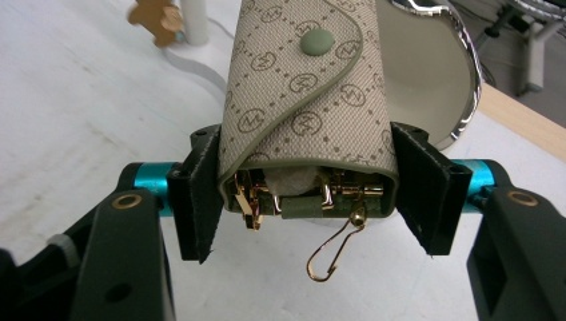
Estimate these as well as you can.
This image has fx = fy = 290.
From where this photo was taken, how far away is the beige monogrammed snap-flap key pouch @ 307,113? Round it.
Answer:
The depth is 9 centimetres.
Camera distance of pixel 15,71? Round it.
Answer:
About 22 centimetres from the camera.
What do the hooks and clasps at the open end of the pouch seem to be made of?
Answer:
They seem to be made of shiny gold-coloured metal.
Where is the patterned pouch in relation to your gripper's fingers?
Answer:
The patterned pouch is between your two gripper fingers.
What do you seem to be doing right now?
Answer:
Gripping a patterned key pouch
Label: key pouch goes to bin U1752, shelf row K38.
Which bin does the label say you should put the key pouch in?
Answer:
The label says the key pouch goes in bin U1752.
